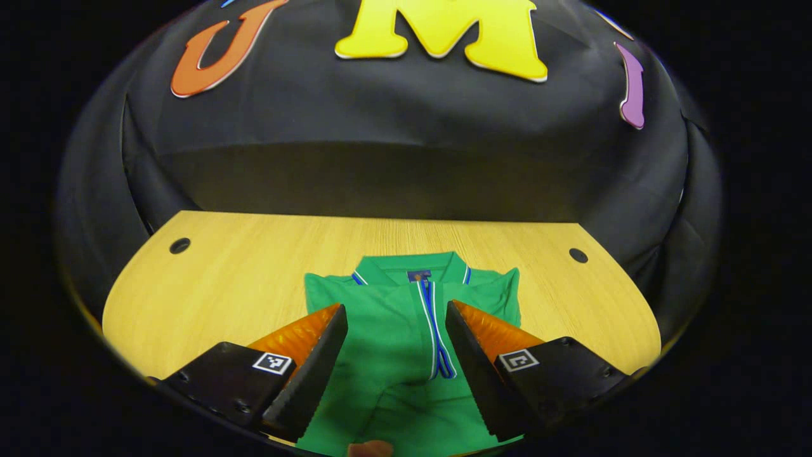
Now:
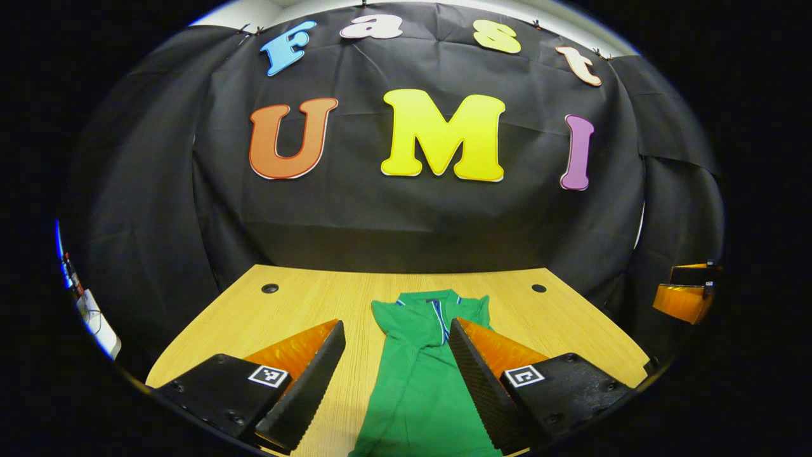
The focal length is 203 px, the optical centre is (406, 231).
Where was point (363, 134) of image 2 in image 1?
[315, 18]
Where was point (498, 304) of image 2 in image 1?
[530, 283]
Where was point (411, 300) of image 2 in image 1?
[379, 273]
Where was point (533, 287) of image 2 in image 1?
[571, 252]
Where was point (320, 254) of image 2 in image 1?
[247, 192]
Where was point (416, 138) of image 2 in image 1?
[398, 11]
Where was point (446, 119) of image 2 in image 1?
out of view
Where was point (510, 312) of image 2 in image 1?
[548, 298]
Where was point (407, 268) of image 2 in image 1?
[379, 210]
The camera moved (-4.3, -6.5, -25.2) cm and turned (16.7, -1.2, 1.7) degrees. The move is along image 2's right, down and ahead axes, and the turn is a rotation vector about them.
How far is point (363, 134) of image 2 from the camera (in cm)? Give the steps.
Same point in image 1: (315, 18)
Lens distortion: too large to triangulate
Estimated depth ≈ 44.5 cm
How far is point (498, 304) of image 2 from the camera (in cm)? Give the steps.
Same point in image 1: (530, 283)
Lens distortion: too large to triangulate
Estimated depth ≈ 48.0 cm
